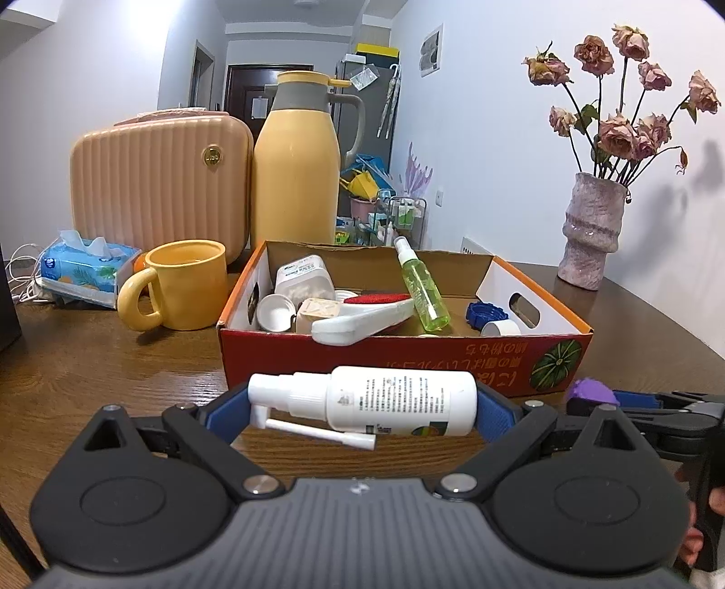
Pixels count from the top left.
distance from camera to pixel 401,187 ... 100.4 inches
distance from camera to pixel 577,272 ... 24.1 inches
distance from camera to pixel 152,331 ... 12.8 inches
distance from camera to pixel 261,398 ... 5.1 inches
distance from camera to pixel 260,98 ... 151.5 inches
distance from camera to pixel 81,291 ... 12.8 inches
